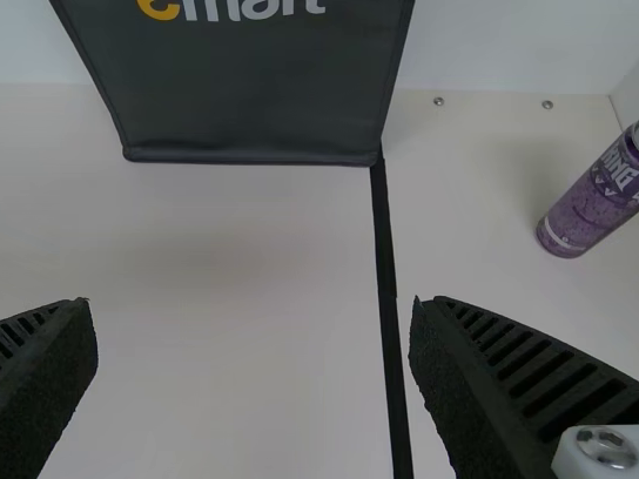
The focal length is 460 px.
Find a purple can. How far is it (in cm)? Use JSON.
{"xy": [603, 194], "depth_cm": 40.7}
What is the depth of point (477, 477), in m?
0.078
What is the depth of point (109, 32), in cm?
39.4
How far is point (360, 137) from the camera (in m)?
0.508
